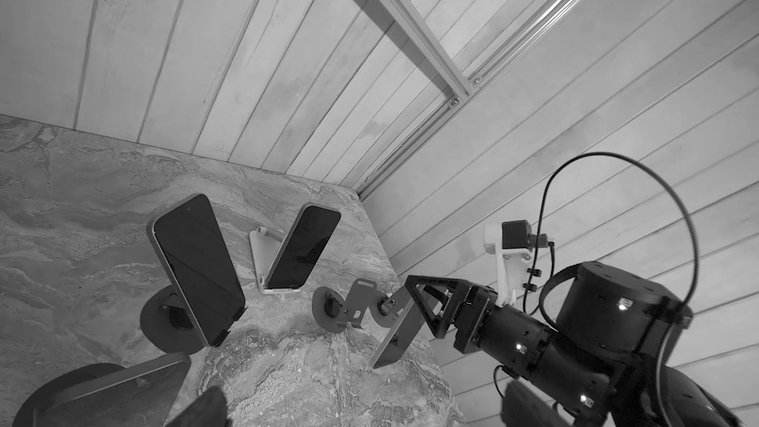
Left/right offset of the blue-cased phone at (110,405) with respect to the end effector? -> Looks like 14.7 centimetres left.
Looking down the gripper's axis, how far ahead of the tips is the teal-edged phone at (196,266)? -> About 18.1 centimetres.
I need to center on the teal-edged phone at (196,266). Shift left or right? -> Easy: left.
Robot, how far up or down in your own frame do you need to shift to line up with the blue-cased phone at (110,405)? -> Shift 6.7 centimetres down to line up.
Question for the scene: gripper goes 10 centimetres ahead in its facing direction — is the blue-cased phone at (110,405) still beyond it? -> Nope
